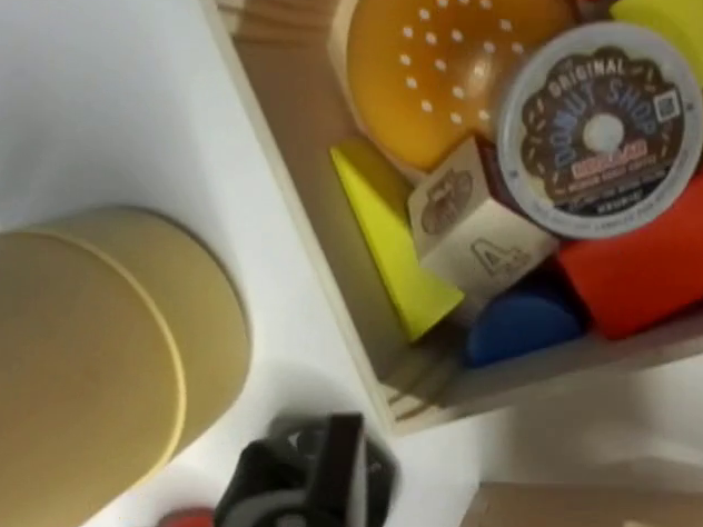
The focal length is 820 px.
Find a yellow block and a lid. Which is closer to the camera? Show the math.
Yellow block: at (374, 185), depth ≈ 24.0 cm
Lid: at (602, 112), depth ≈ 18.7 cm
Comparison: 18.7 < 24.0
Answer: lid
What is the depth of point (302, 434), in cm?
29.2
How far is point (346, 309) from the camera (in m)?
0.221
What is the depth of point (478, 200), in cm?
21.9
